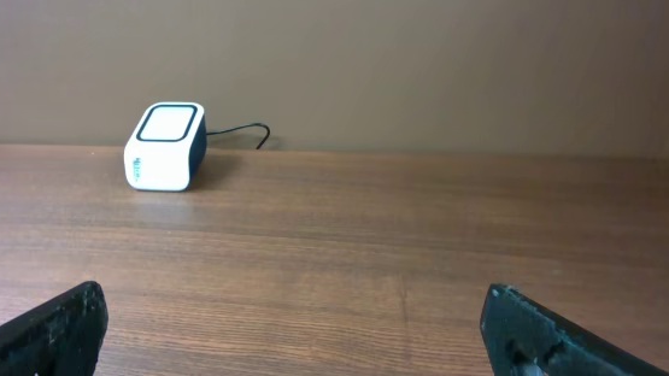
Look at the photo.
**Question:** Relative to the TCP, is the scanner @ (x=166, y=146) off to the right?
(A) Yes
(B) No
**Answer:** B

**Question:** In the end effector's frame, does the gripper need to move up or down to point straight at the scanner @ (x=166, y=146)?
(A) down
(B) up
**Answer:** A

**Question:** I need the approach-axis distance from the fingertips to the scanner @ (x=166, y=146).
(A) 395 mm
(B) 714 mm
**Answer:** A

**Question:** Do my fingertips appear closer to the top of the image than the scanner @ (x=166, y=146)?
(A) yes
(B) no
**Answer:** B

